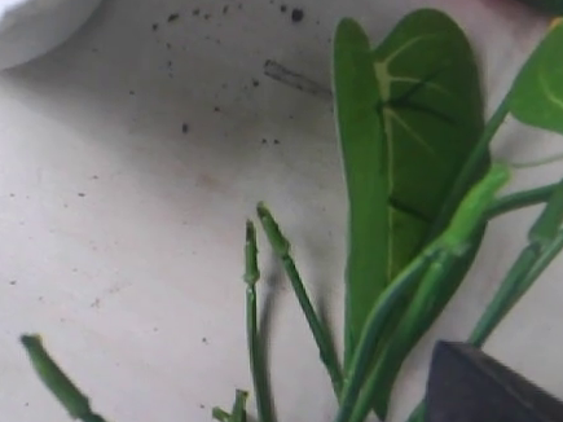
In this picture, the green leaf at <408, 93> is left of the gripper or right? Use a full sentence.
The side of the gripper that the green leaf at <408, 93> is on is the right.
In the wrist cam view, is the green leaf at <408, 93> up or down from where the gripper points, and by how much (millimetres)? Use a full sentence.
In the end effector frame, the vertical misalignment between the approach axis and the green leaf at <408, 93> is 43 millimeters up.
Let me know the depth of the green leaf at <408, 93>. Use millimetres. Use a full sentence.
Measured from the camera, the green leaf at <408, 93> is 166 millimeters away.
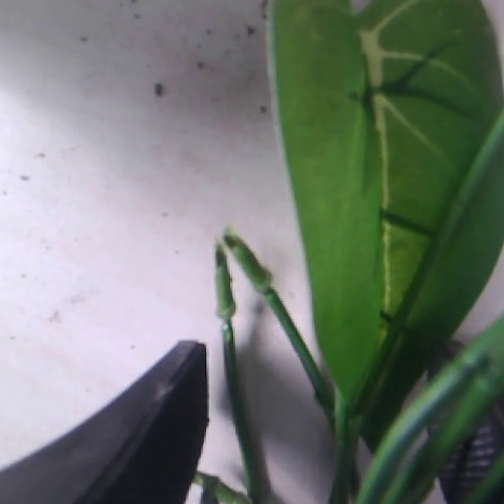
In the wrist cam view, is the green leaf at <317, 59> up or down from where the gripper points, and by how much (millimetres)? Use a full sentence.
In the end effector frame, the vertical misalignment between the approach axis and the green leaf at <317, 59> is 68 millimeters up.
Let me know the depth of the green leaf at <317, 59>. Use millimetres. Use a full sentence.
Measured from the camera, the green leaf at <317, 59> is 102 millimeters away.
